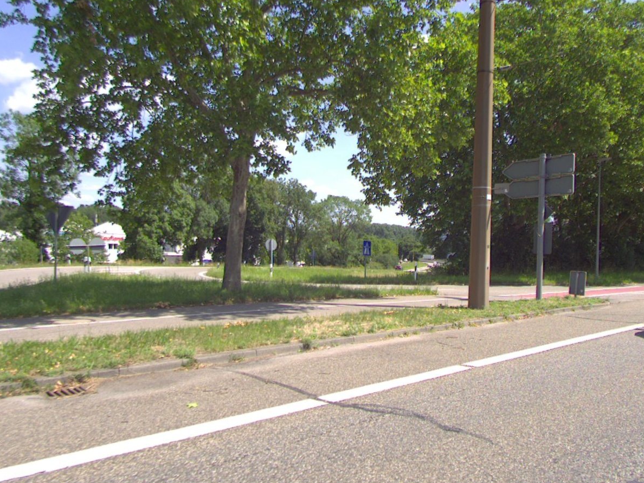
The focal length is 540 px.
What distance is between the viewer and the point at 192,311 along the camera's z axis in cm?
1121

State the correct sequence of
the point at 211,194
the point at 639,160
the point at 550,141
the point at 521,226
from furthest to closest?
1. the point at 521,226
2. the point at 550,141
3. the point at 639,160
4. the point at 211,194

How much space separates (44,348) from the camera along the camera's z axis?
7043 millimetres

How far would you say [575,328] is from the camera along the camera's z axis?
1087 centimetres

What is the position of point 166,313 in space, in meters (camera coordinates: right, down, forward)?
(-3.18, 1.42, 10.89)

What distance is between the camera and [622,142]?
1166 inches

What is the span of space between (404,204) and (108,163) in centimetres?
2068

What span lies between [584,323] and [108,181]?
42.9 feet

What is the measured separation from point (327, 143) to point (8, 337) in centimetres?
1043

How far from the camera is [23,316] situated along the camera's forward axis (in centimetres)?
1016

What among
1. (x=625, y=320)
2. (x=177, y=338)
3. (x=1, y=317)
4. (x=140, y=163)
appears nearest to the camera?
(x=177, y=338)

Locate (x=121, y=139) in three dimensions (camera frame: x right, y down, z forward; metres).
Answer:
(-5.78, -2.82, 15.45)

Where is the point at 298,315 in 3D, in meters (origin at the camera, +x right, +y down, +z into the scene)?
(-0.45, 1.39, 10.51)

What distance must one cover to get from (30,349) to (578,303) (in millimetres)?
13744

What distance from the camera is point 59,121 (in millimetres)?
14094

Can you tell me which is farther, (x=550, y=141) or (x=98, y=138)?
(x=550, y=141)

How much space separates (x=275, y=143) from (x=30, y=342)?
14.1m

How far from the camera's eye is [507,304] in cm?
1423

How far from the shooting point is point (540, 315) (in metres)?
13.2

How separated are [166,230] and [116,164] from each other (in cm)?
5175

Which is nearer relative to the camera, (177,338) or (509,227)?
(177,338)

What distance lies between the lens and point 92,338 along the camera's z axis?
7.72 meters

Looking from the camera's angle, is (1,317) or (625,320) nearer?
(1,317)
